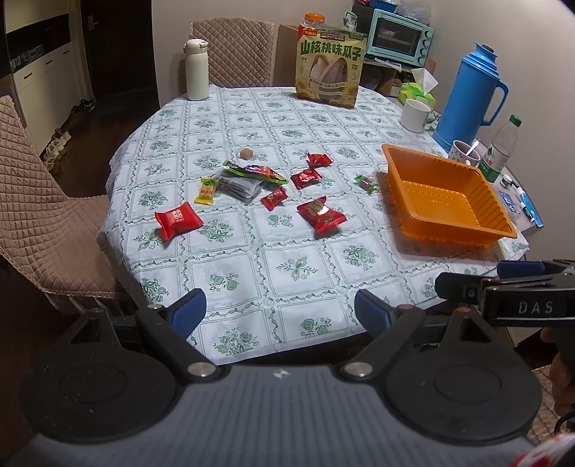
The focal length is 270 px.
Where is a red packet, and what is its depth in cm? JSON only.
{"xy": [180, 219], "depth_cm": 37.1}
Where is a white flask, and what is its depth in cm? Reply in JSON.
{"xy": [196, 47], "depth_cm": 58.6}
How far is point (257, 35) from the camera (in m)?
1.116
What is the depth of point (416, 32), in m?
1.123
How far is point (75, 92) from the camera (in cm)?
202.8
